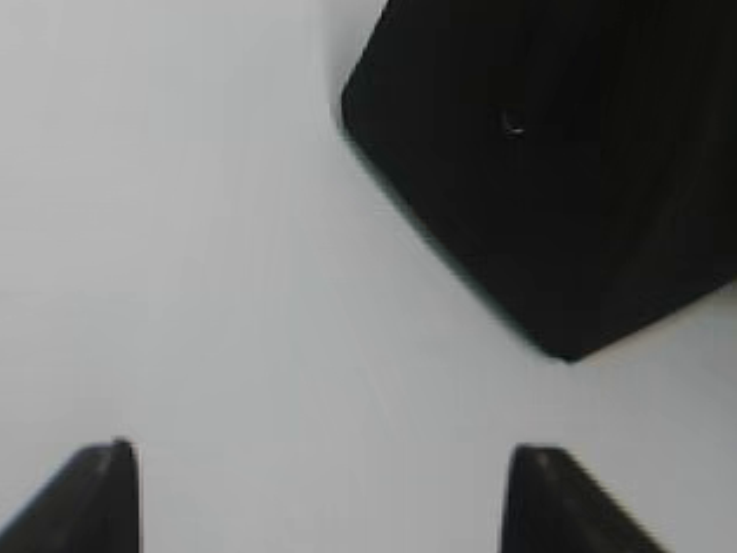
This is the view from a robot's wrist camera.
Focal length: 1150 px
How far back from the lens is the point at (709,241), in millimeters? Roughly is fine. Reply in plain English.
From the lens, the point at (709,241) is about 415 millimeters away.
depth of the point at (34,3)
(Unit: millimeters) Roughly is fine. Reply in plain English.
From the lens, the point at (34,3) is about 527 millimeters away.
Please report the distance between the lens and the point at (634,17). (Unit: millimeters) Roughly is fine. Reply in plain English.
In camera coordinates, the point at (634,17) has a depth of 356 millimeters.
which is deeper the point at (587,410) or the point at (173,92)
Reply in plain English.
Seen from the camera, of the point at (587,410) and the point at (173,92) the further one is the point at (173,92).
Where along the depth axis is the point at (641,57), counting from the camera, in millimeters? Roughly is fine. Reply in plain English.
The distance from the camera to the point at (641,57) is 360 millimeters.
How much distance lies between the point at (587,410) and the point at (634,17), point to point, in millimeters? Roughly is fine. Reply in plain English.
Going straight from the point at (587,410) to the point at (634,17) covers 155 millimeters.
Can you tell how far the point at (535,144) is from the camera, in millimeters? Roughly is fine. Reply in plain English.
Relative to the camera, the point at (535,144) sits at a depth of 409 millimeters.
